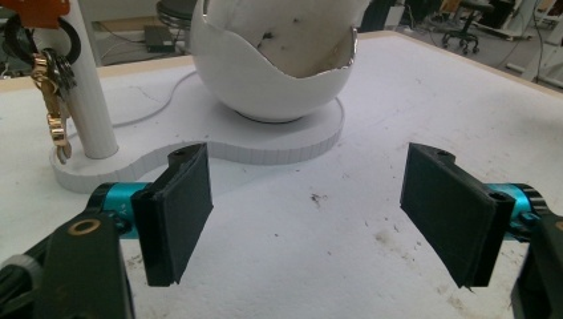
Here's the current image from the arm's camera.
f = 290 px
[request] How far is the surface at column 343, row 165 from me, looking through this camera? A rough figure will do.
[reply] Roughly 24 cm.
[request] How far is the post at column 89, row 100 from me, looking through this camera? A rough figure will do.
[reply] Roughly 17 cm.
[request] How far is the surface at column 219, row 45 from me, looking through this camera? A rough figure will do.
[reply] Roughly 20 cm.
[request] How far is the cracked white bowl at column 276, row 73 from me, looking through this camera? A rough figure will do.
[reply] Roughly 20 cm.
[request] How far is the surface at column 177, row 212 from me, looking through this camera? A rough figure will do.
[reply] Roughly 8 cm.
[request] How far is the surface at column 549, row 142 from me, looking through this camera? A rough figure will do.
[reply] Roughly 33 cm.
